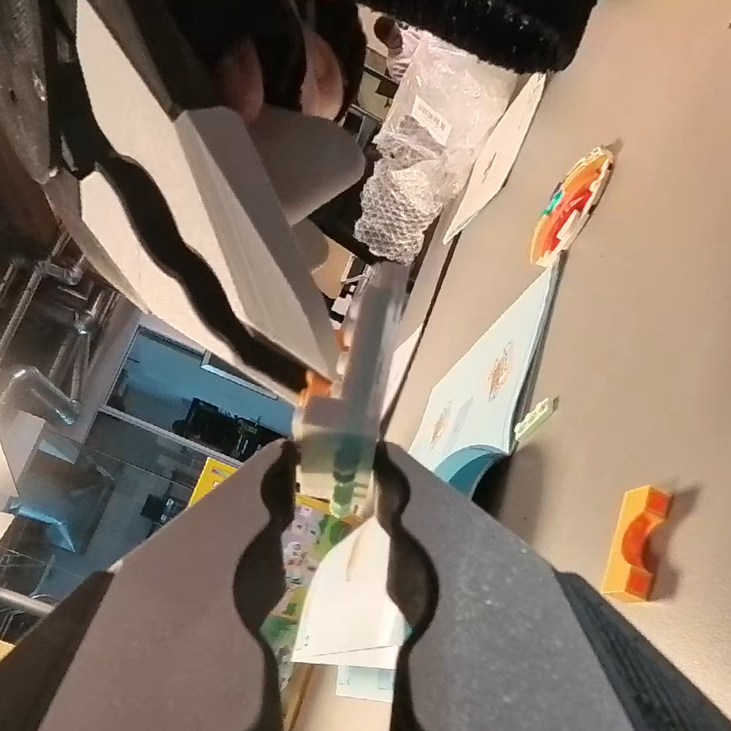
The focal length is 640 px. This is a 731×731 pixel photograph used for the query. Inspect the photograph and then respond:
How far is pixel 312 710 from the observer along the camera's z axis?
42.0 cm

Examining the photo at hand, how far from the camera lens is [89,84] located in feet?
0.579

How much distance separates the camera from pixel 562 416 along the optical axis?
0.276 metres

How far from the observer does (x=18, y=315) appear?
4881 millimetres

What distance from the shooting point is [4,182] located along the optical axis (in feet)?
14.697

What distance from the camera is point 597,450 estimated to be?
23.4 cm

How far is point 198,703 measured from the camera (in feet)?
0.217
